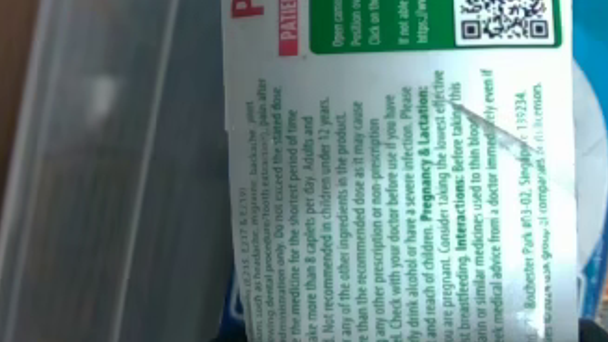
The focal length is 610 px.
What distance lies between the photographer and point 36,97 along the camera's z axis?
242 mm

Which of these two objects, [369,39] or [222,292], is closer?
[369,39]

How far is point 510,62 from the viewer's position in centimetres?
7.6

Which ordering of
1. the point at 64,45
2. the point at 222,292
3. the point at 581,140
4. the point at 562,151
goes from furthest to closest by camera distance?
the point at 64,45
the point at 222,292
the point at 581,140
the point at 562,151

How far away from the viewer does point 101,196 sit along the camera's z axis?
23.3 cm

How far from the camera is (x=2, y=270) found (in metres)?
0.246

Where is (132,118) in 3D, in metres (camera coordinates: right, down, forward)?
(-0.060, -0.020, 0.229)

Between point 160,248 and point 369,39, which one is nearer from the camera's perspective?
point 369,39

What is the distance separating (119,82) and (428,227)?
0.584 ft

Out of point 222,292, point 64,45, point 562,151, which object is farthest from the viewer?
point 64,45

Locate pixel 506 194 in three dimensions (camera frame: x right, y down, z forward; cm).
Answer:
(2.6, 0.3, 7.6)

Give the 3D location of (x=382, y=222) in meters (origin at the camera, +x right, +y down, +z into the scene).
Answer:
(0.010, 0.007, 0.079)

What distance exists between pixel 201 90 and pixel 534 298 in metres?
0.165

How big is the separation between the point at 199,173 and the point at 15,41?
0.092 meters

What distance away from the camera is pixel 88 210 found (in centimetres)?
23.5

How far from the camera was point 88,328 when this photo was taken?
235 mm

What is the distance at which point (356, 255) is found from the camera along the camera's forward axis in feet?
0.263

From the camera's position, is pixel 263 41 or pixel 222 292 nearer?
pixel 263 41

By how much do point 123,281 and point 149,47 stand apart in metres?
0.085

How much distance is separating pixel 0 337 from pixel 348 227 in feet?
0.690

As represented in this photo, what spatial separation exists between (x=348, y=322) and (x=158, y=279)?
6.14 inches

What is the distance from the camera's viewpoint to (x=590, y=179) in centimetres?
15.1

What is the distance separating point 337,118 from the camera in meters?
0.081
